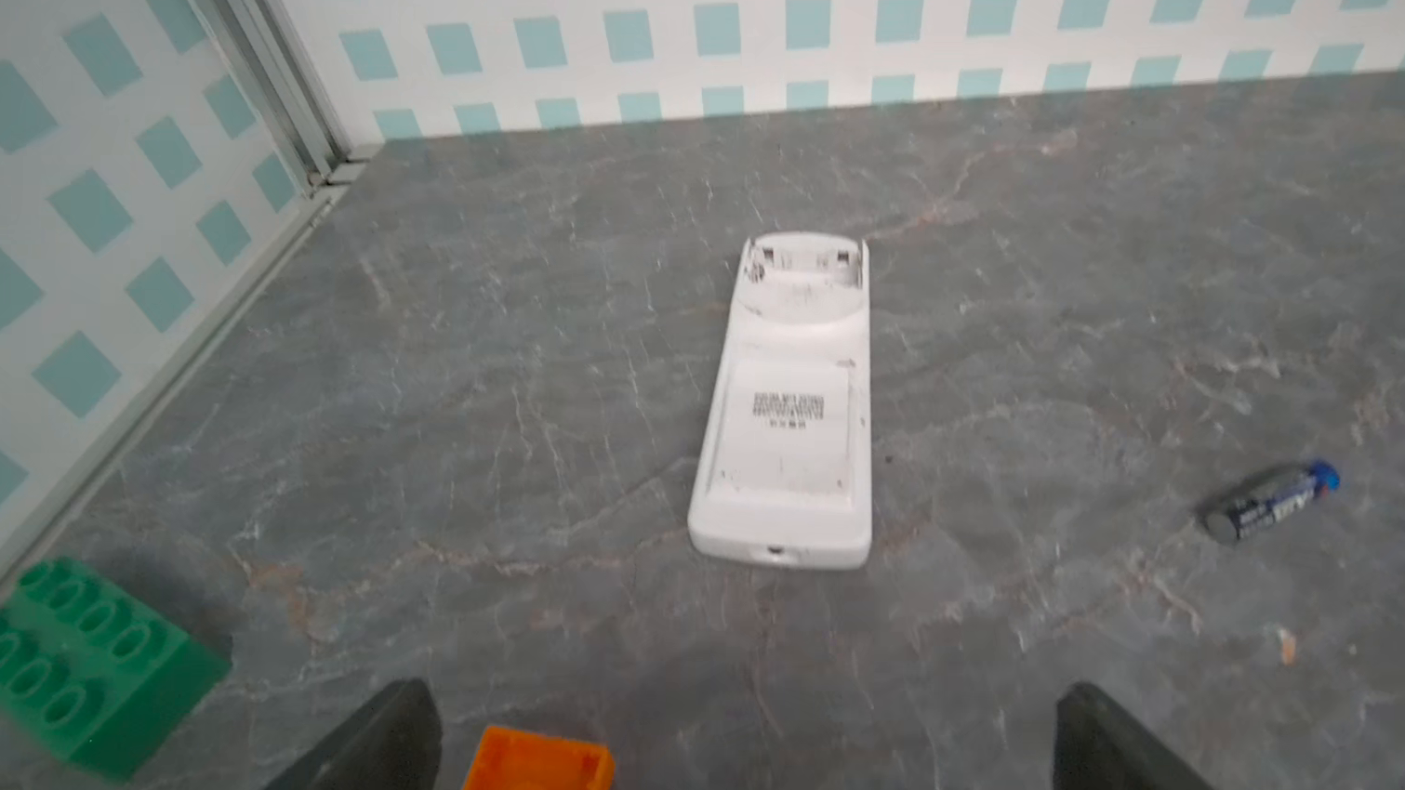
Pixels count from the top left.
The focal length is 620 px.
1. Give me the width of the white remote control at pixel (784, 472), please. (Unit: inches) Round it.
About 2 inches.
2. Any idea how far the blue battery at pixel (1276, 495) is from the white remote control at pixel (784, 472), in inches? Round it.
About 6 inches.
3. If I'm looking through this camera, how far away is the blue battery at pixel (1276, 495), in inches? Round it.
About 7 inches.
